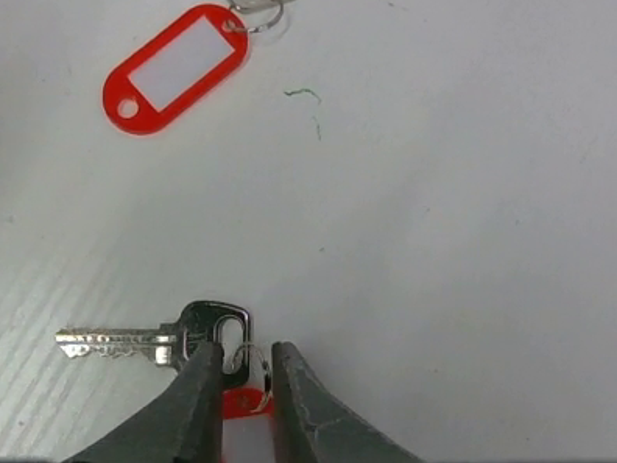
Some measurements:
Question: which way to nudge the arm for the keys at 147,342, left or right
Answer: left

